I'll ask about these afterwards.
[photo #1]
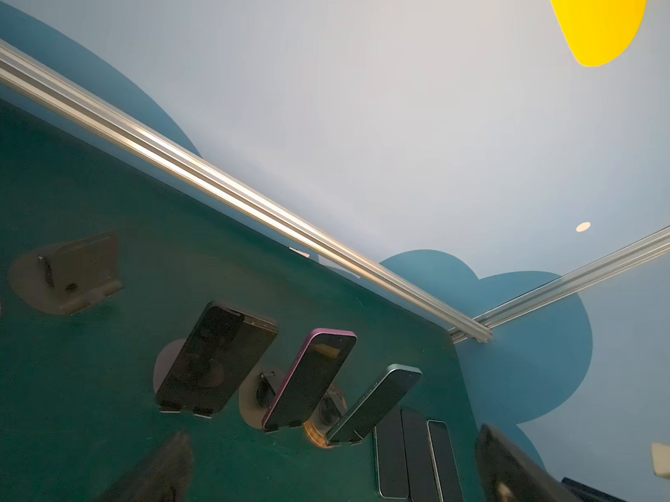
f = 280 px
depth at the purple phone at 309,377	0.316m
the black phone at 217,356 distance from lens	0.263m
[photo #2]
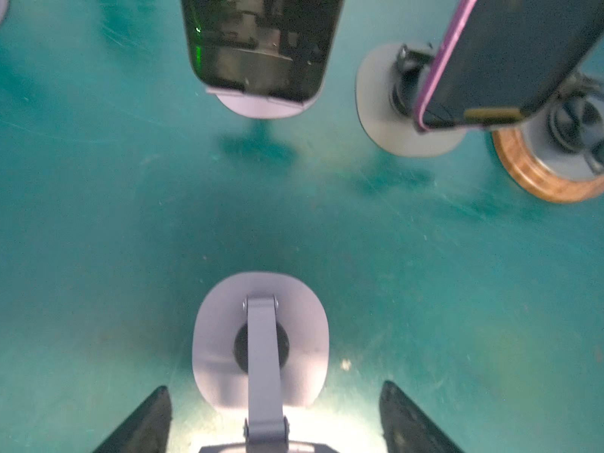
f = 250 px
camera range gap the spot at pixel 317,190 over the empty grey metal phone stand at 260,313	0.037m
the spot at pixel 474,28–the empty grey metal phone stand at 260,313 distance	0.150m
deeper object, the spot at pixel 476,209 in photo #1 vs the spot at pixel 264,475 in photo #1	the spot at pixel 476,209 in photo #1
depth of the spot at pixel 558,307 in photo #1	0.703m
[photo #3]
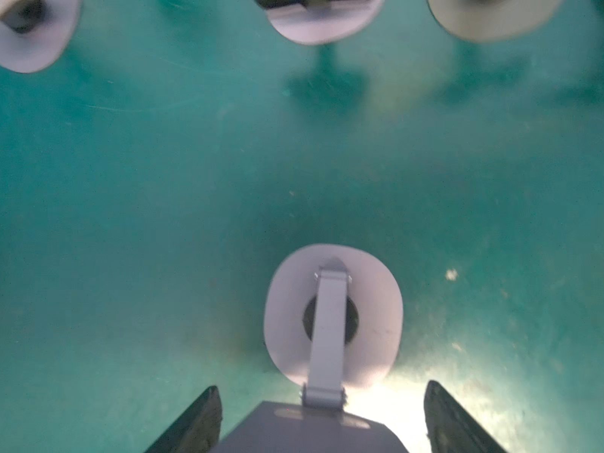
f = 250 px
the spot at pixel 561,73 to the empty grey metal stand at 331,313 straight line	0.189m
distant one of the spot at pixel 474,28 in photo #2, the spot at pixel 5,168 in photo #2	the spot at pixel 5,168 in photo #2
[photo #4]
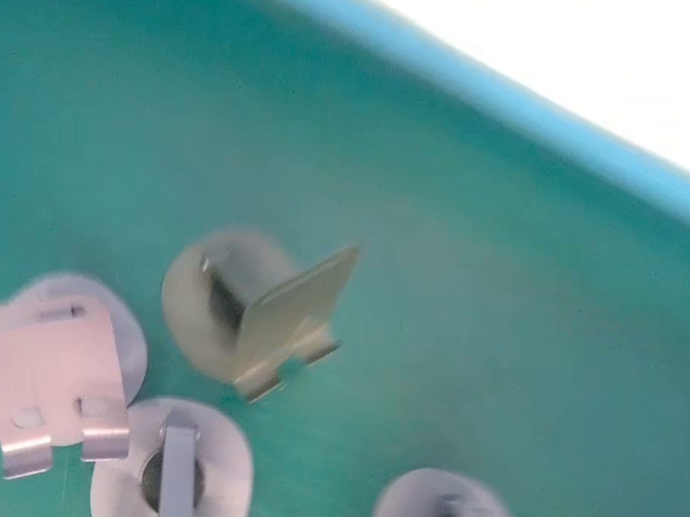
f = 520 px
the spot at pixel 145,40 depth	0.337m
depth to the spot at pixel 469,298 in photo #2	0.176m
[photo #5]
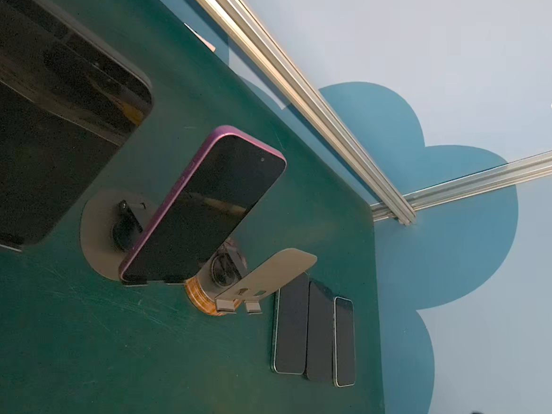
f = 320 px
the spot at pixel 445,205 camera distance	0.750m
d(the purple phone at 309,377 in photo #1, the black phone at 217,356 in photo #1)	0.108m
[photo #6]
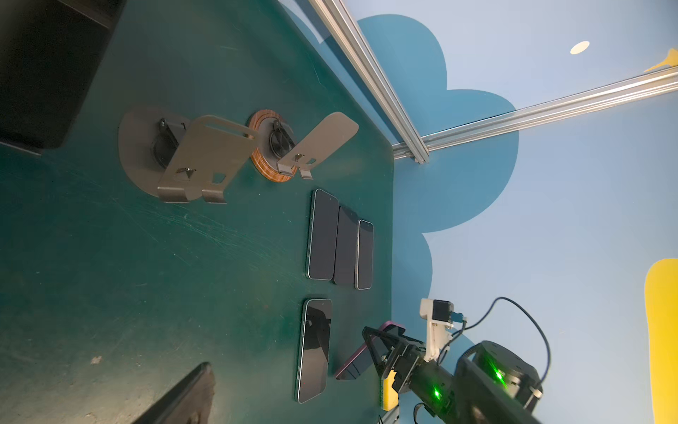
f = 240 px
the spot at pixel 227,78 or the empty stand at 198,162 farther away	the spot at pixel 227,78
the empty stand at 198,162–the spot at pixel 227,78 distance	0.164m
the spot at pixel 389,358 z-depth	0.361m
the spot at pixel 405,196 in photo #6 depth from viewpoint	0.753m
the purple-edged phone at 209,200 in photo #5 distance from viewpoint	0.233m
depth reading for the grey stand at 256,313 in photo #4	0.207m
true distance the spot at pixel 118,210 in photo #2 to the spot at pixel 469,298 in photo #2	0.234m
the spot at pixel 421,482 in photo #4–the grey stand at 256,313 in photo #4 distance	0.156m
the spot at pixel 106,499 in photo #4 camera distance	0.235m
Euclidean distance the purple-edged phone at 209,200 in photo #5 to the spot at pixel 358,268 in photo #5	0.525m
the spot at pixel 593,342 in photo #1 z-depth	0.622m
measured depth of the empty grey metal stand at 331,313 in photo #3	0.123m
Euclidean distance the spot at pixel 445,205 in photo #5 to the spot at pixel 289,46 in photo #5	0.527m
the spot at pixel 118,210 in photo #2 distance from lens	0.150m
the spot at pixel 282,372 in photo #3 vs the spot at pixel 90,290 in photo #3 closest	the spot at pixel 282,372 in photo #3
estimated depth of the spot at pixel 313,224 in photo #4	0.334m
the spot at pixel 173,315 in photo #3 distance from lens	0.166m
